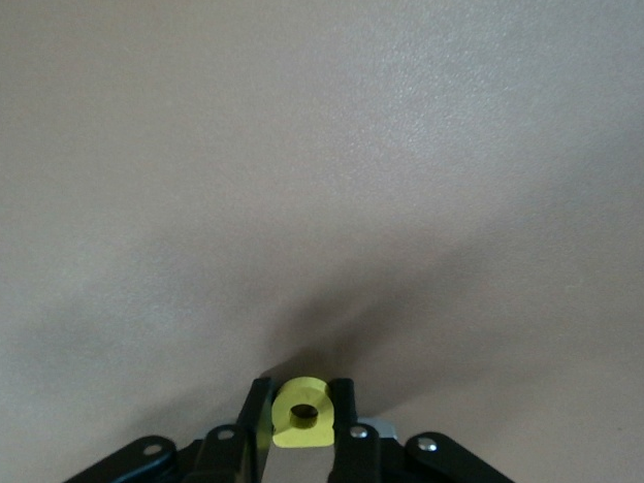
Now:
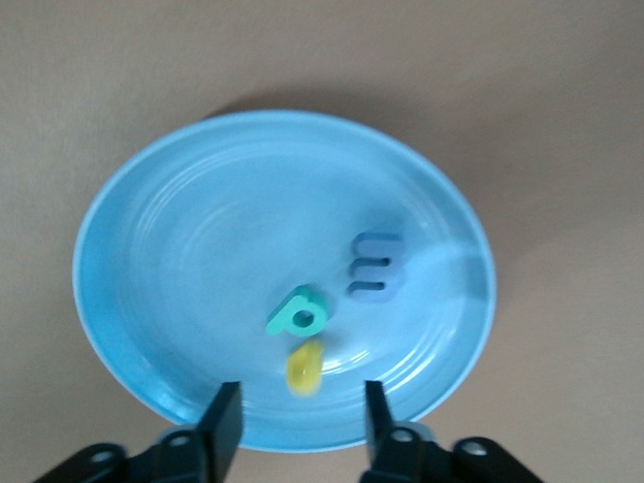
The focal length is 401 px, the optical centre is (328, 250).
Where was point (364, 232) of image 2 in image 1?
out of view
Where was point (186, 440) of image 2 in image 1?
on the gripper
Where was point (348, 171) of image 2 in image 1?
out of view
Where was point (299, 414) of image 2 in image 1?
out of view
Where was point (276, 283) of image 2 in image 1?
out of view
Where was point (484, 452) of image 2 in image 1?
on the gripper
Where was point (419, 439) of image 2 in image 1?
on the gripper
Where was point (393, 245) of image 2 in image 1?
out of view
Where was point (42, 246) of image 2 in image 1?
out of view
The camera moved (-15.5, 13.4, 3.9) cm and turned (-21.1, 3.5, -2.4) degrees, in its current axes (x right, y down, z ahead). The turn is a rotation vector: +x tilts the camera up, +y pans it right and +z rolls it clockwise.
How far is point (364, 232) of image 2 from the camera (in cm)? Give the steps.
Match in image 1: out of view, so can't triangulate
Depth ≈ 18.9 cm
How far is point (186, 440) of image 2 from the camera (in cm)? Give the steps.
Match in image 1: it moves with the camera, so can't triangulate
Depth ≈ 11.5 cm
